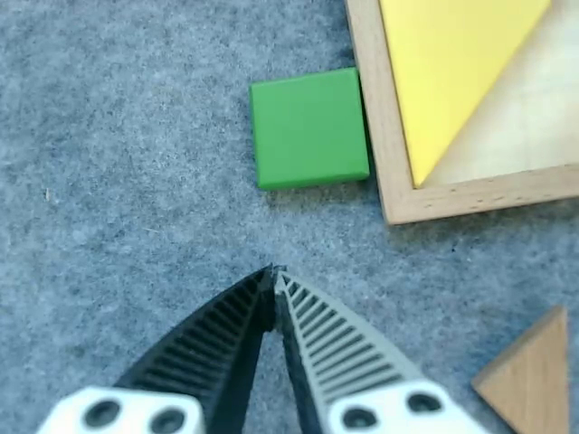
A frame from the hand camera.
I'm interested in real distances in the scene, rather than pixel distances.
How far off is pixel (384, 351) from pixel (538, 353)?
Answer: 57 mm
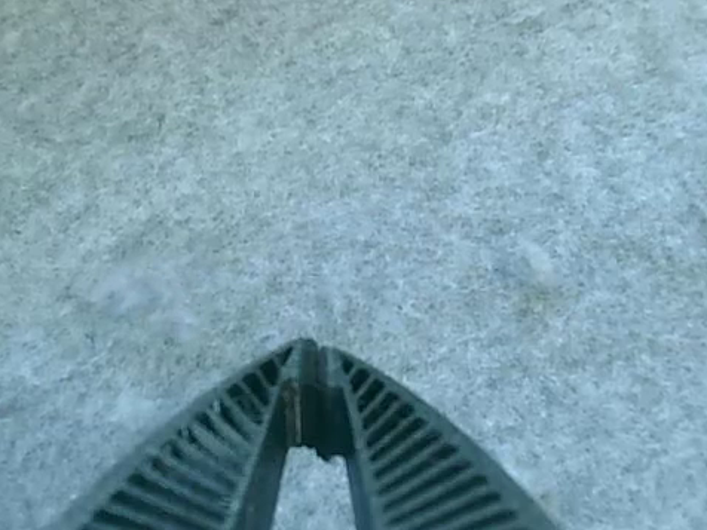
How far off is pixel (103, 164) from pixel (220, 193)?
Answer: 45 mm
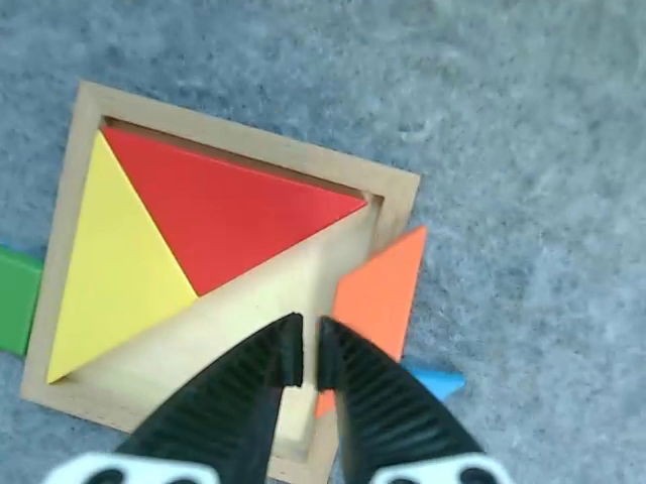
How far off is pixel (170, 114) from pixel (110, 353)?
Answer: 90 mm
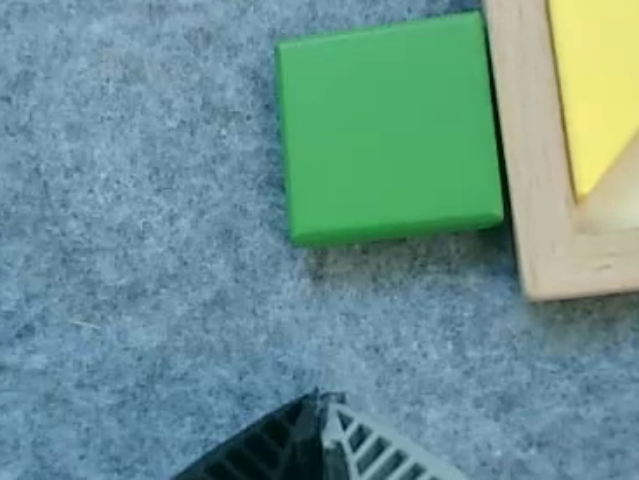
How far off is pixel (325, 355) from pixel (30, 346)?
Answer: 53 mm
